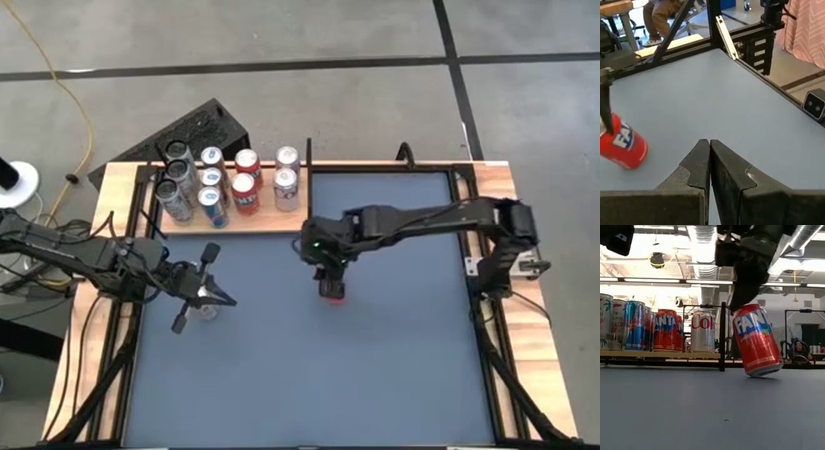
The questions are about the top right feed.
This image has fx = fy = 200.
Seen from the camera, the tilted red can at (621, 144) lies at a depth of 296 mm.
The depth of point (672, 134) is 427 mm.
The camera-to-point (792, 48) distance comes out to 2845 mm.
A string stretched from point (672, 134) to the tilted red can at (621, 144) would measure 141 mm.
